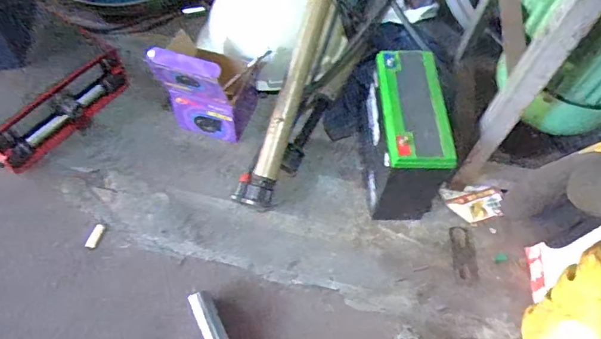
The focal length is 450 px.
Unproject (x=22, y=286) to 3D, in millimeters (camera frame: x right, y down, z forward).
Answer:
(-373, 156, 603)

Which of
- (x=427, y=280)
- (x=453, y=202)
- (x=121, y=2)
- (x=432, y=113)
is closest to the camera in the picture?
(x=432, y=113)

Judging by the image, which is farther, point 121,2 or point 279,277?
point 121,2

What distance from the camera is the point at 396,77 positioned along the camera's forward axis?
59.2 centimetres

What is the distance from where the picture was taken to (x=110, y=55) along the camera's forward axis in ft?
2.32

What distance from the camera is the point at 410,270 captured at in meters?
0.64

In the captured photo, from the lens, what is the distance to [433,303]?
610 millimetres

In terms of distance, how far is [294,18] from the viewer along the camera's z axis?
2.294 feet

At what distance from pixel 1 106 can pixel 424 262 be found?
0.64 metres

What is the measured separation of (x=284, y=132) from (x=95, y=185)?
11.58 inches

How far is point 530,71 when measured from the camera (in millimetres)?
479

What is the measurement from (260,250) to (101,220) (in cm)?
23.4

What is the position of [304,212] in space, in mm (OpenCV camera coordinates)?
(7, 64, 671)

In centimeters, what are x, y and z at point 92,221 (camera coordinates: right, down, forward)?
(-29.8, 7.5, 64.4)

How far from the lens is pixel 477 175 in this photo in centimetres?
65.8

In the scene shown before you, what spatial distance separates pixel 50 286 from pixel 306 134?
0.43 metres

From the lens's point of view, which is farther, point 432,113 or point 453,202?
point 453,202

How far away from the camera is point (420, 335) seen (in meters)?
0.58

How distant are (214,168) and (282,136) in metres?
0.12

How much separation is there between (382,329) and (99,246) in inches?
15.87

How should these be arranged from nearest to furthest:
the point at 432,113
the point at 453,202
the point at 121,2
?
the point at 432,113 → the point at 453,202 → the point at 121,2

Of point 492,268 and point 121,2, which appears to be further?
point 121,2

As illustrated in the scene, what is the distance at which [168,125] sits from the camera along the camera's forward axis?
738mm
